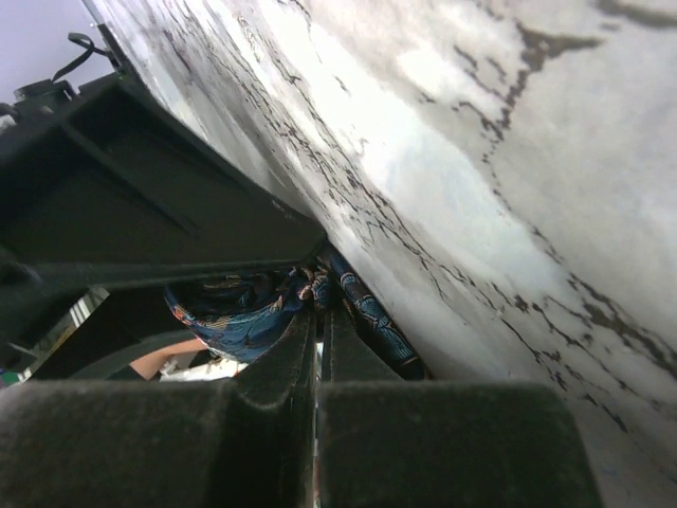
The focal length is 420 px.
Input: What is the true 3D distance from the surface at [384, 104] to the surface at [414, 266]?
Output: About 3.5 centimetres, straight-line.
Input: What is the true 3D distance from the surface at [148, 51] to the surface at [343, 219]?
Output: About 24.9 centimetres, straight-line.
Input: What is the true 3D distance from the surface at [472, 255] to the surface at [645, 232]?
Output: About 2.8 centimetres, straight-line.
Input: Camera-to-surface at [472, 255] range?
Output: Maybe 6.4 centimetres.
